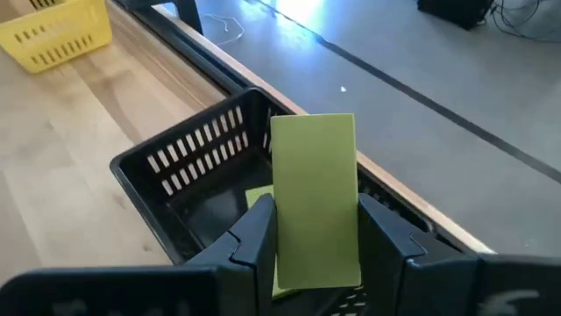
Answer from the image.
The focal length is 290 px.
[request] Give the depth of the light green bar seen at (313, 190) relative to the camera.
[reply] 10.1 centimetres, roughly.
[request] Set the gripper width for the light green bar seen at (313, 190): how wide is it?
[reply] It measures about 2.9 centimetres.
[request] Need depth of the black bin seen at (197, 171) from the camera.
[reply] Maybe 21.4 centimetres.
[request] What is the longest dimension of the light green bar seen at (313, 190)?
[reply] I'd say 6.1 centimetres.
